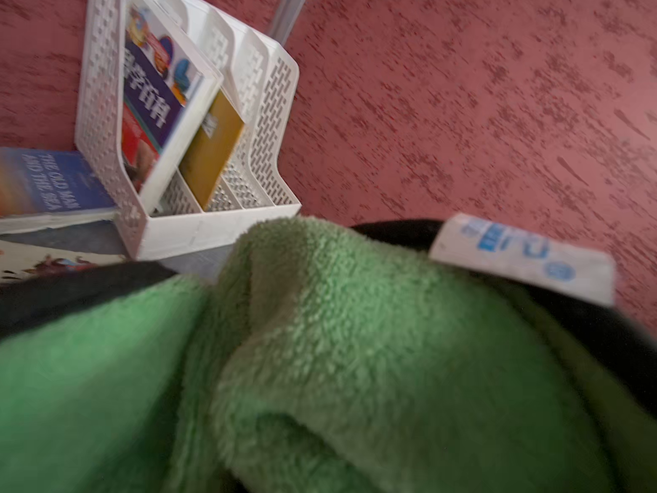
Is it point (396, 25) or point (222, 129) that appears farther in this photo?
point (396, 25)

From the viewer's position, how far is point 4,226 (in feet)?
1.000

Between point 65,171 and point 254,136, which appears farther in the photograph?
point 254,136

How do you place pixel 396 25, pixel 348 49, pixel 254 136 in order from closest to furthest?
pixel 396 25, pixel 348 49, pixel 254 136

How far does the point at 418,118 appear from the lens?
0.592 metres

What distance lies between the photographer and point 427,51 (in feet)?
1.814

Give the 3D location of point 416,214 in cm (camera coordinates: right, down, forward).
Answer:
(19.3, -6.6, 65.1)

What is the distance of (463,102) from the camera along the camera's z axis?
0.555 meters

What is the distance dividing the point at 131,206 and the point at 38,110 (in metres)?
0.209

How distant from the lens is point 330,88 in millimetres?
644

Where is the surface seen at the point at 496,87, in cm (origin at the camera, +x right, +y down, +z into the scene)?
(29.5, -26.4, 53.0)

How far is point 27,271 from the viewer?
0.979ft

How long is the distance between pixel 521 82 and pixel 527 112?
0.049 metres

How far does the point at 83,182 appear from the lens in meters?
0.398

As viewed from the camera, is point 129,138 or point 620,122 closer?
point 129,138

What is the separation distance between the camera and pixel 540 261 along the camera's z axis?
69 millimetres

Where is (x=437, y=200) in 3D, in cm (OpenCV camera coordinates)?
(22.9, -9.1, 62.5)

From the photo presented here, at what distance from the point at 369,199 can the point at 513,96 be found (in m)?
0.310

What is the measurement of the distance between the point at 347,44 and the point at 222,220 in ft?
1.456

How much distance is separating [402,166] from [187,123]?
17.26 inches

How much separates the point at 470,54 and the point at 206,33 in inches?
18.26

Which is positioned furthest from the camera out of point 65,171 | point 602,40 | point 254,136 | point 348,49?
point 254,136

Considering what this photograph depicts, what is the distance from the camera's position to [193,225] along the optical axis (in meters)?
0.416
